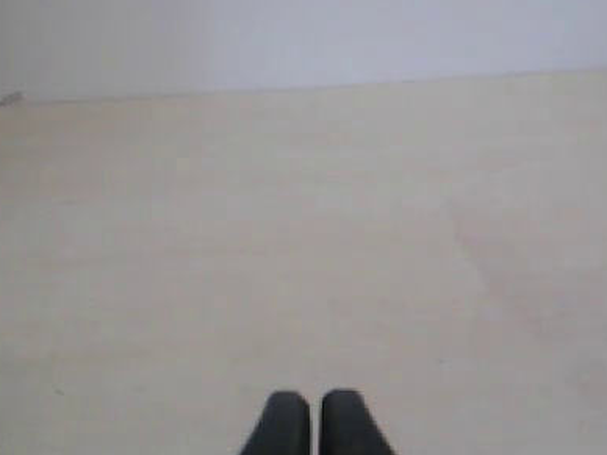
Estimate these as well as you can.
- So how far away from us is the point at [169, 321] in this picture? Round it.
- 42 cm
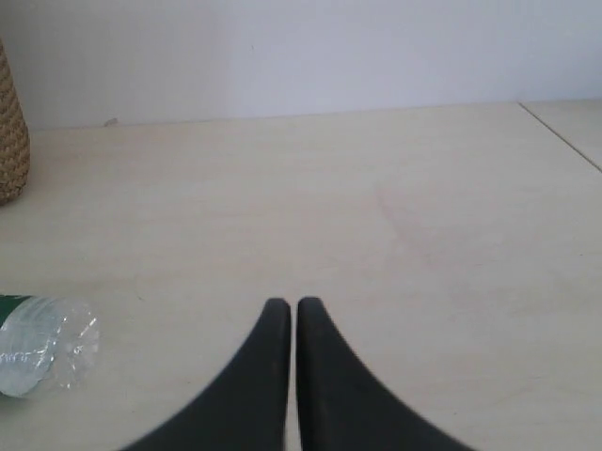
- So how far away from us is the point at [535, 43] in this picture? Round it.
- 63 cm
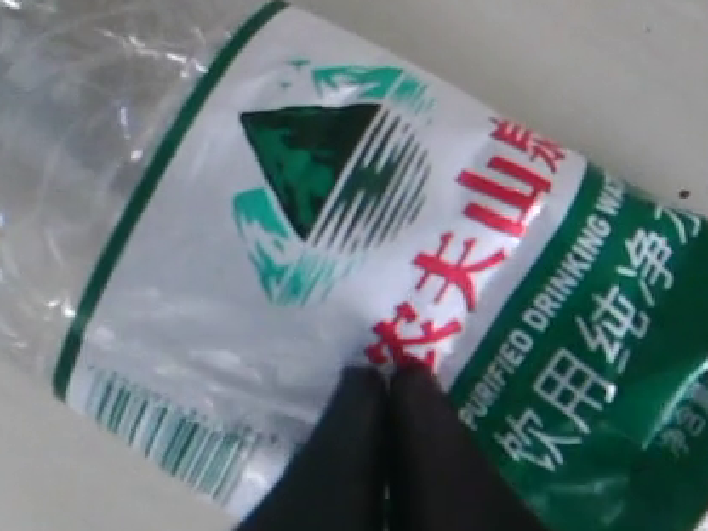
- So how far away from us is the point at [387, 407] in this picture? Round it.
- 10 cm
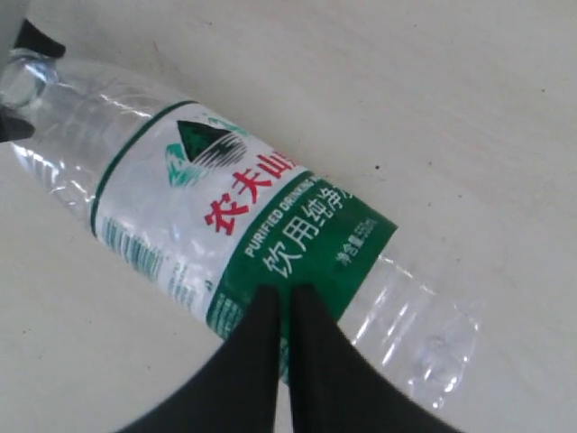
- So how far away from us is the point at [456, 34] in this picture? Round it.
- 18 cm
